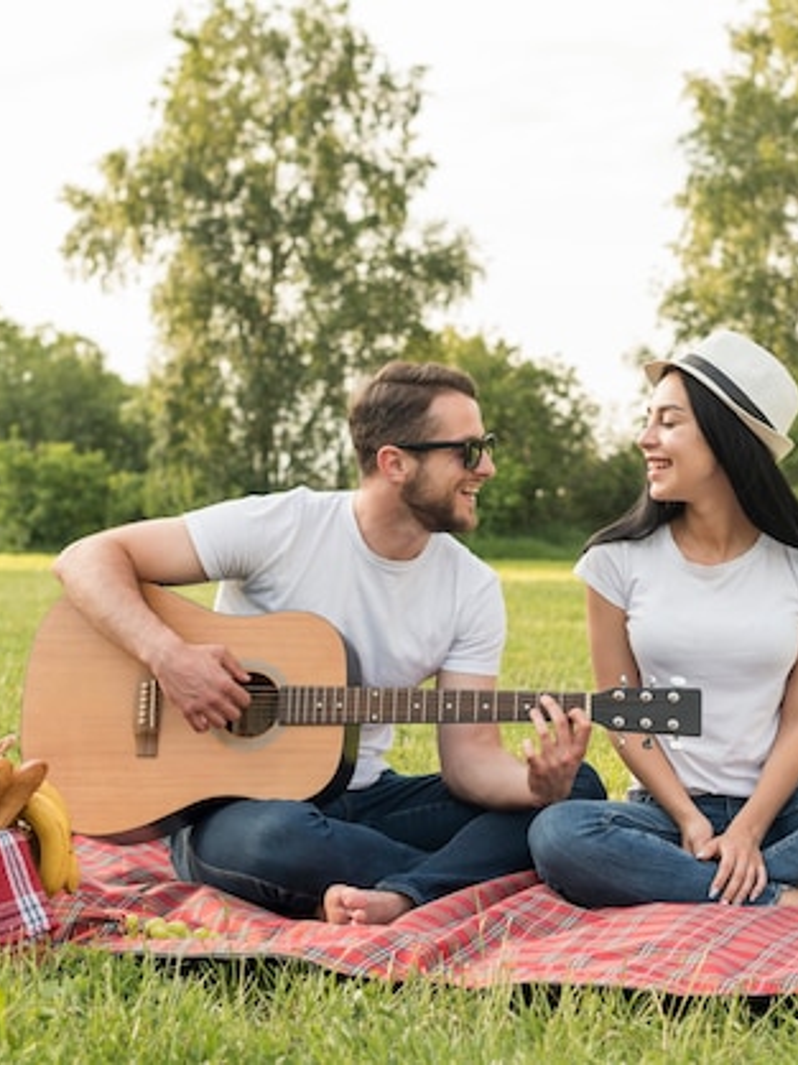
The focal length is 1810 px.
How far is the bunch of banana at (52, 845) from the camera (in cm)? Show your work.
Opposite edges: (40, 785), (68, 894)
Actual span ≈ 25.0 cm
Span in pixels = sqrt((68 - 40)^2 + (894 - 785)^2) = 113 px
Distance from the camera = focal length * actual span / span in pixels = 1810 * 25.0 / 113 = 400.4 cm
